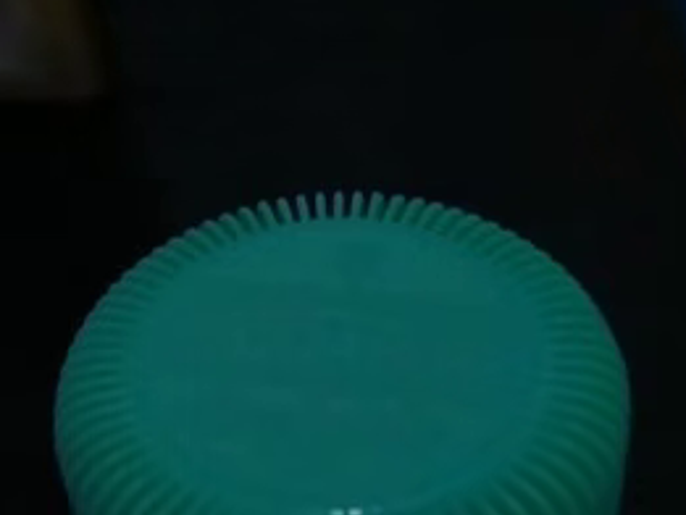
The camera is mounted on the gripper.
Question: How far is the green ribbed cap @ x=343, y=450 from the point at x=164, y=426? [centimeters]
Answer: 1.1cm

Question: Where along the depth axis is the point at x=456, y=374, counting from the camera? [centimeters]
Answer: 6.6cm

Question: Give me the depth of the green ribbed cap @ x=343, y=450. [centimeters]
Answer: 6.2cm

Question: How far away from the viewer does the point at x=164, y=426 sit? [centimeters]
Answer: 6.3cm

Question: Distance, the point at x=161, y=306 to the point at x=369, y=274? [centimeters]
Answer: 1.4cm

